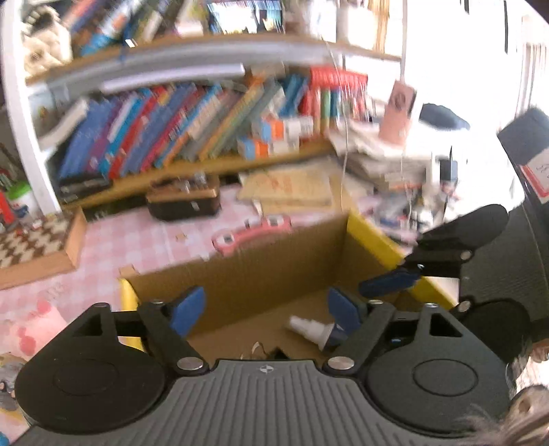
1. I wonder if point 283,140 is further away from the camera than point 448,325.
Yes
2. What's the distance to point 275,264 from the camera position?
25.3 centimeters or so.
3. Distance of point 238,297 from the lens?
Maybe 25.8 centimeters.
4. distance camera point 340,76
Point 340,76 sits about 61.9 centimeters away.
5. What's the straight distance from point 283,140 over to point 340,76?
About 28.5 centimeters, straight-line.
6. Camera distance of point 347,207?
The camera is 47.6 centimeters from point 347,207.
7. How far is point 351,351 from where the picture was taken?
About 6.4 centimeters from the camera.
